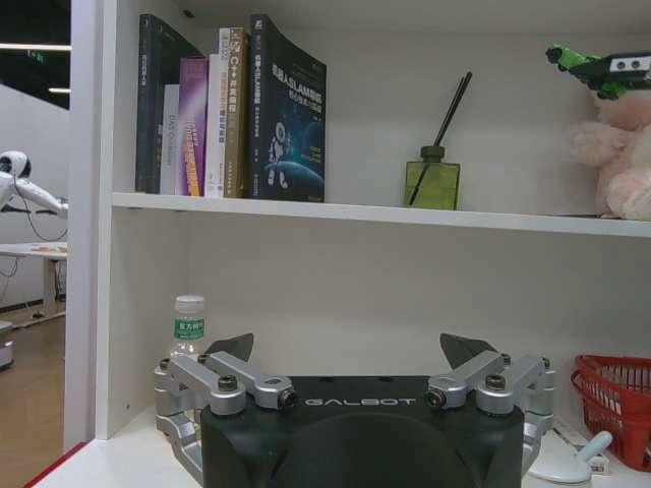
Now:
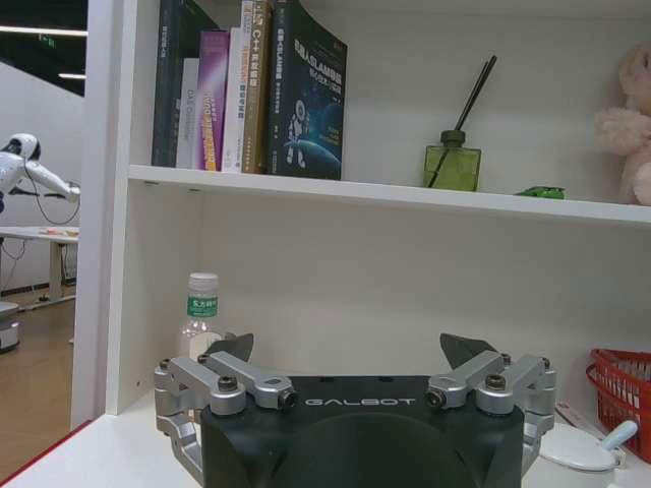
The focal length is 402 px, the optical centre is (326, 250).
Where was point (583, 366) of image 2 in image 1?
[567, 373]
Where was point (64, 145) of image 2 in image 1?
[55, 161]
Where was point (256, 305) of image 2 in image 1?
[245, 322]
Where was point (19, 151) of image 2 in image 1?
[9, 169]
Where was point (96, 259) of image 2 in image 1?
[84, 281]
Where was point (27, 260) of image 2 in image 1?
[20, 277]
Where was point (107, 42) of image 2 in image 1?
[89, 70]
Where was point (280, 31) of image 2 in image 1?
[257, 56]
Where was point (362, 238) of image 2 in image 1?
[347, 253]
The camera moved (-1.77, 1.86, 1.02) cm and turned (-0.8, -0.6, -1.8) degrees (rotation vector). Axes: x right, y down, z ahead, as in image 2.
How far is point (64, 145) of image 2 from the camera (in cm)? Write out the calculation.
In image 1: (55, 161)
Lens distortion: small
Corrected for the turn = (55, 161) rotated by (0.8, 0.6, 1.8) degrees = (63, 147)
Shift in y = 147 − 145 = 2 px, too small to triangulate
Depth ≈ 413.7 cm
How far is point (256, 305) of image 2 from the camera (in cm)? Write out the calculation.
In image 1: (245, 322)
Lens distortion: small
Corrected for the turn = (245, 322) rotated by (0.8, 0.6, 1.8) degrees = (247, 314)
Shift in x = 247 − 256 = -9 px, too small to triangulate
Depth ≈ 74.4 cm
